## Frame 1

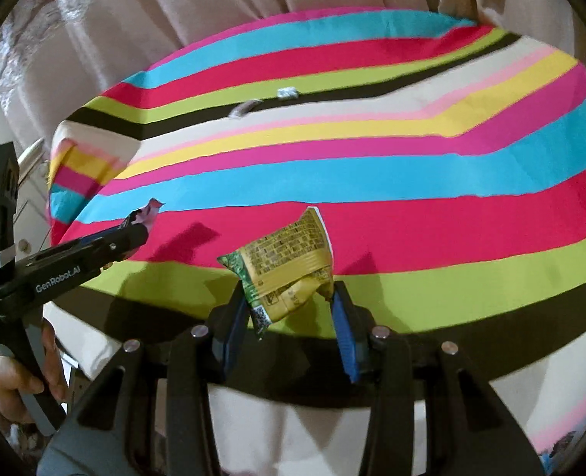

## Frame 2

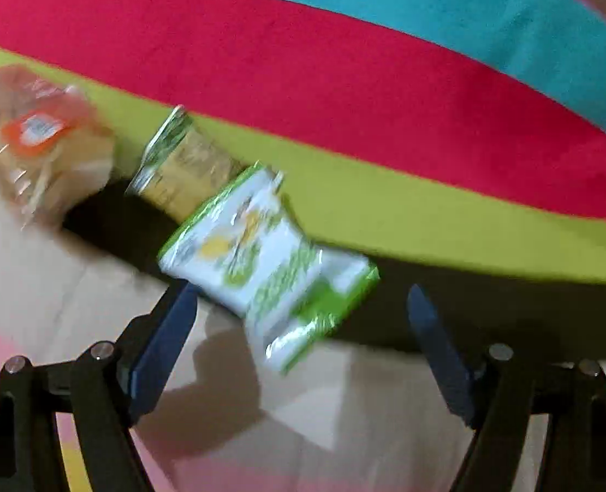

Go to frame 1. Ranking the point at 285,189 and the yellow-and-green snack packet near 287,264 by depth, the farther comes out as the point at 285,189.
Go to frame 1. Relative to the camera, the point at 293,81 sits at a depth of 361 millimetres.
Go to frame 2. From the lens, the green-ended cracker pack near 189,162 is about 142 millimetres away.
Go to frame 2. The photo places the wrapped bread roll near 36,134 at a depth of 95 millimetres.
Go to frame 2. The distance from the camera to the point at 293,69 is 142 millimetres.
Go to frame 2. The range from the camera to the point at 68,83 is 142 millimetres.
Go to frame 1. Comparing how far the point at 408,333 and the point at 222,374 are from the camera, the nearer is the point at 222,374.
